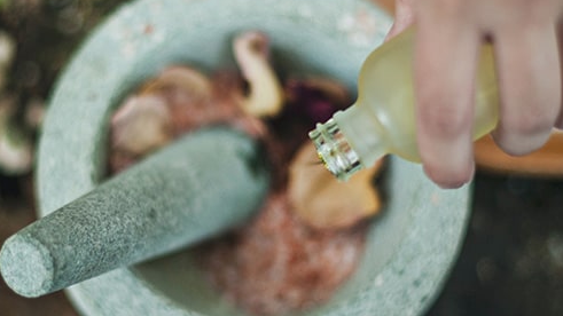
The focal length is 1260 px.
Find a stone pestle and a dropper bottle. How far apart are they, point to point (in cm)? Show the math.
Stone pestle: at (142, 212), depth ≈ 37.7 cm
Dropper bottle: at (391, 110), depth ≈ 34.4 cm
Gap across the image ≈ 7.7 cm
Depth gap = 37.7 - 34.4 = 3.3 cm
Total distance = √(gap across the image² + depth gap²) = √(7.7² + 3.3²) = 8.4 cm
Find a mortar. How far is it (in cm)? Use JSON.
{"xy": [173, 283], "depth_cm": 42.6}
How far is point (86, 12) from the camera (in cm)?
52.1
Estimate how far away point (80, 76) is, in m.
0.419
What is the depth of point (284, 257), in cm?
44.7
